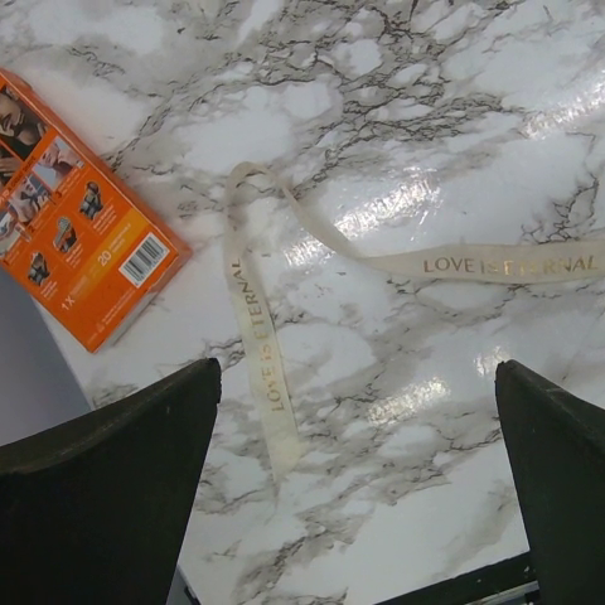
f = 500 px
> Would a sideways shift to the camera's left take the gripper toward or away from the barcode?
toward
> Should someone behind the camera, looking the same way, grab the barcode with their right or left hand to avoid reaching across their body?
left
